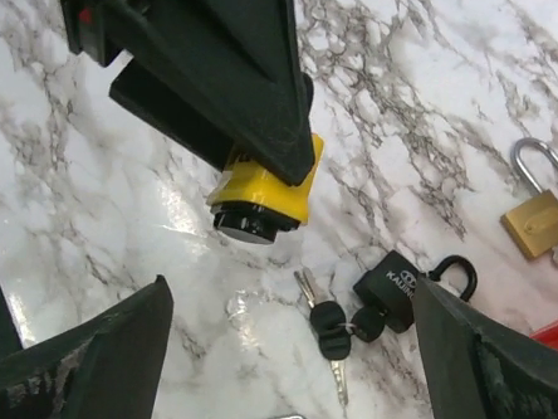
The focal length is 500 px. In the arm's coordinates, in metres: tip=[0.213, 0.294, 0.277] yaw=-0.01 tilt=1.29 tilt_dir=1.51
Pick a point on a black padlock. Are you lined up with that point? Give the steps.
Black padlock: pixel (387, 287)
Going straight down, the gripper lands at: (241, 388)
Error right in the image ≈ 0.114 m
Error up in the image ≈ 0.079 m
Image right, in the arm's axes = (cos(yaw), sin(yaw)) = (cos(-0.01), sin(-0.01)) = (1.000, -0.010)
Image up, in the arm's axes = (-sin(yaw), cos(yaw)) = (0.010, 1.000)
Move = error right × image right + error up × image up = 0.114 × (1.000, -0.010) + 0.079 × (0.010, 1.000) = (0.115, 0.078) m
New position = tip + move = (0.213, 0.294) + (0.115, 0.078) = (0.328, 0.372) m
Distance to move = √(0.115² + 0.078²) = 0.139 m
Lined up (within 0.02 m)? 0.139 ≥ 0.02, so no
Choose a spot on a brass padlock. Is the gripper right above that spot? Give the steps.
Brass padlock: pixel (538, 224)
Going straight down, the gripper lands at: (241, 388)
Error right in the image ≈ 0.276 m
Error up in the image ≈ 0.153 m
Image right, in the arm's axes = (cos(yaw), sin(yaw)) = (cos(-0.01), sin(-0.01)) = (1.000, -0.010)
Image up, in the arm's axes = (-sin(yaw), cos(yaw)) = (0.010, 1.000)
Move = error right × image right + error up × image up = 0.276 × (1.000, -0.010) + 0.153 × (0.010, 1.000) = (0.278, 0.150) m
New position = tip + move = (0.213, 0.294) + (0.278, 0.150) = (0.491, 0.444) m
Distance to move = √(0.278² + 0.150²) = 0.316 m
Lined up (within 0.02 m)? 0.316 ≥ 0.02, so no
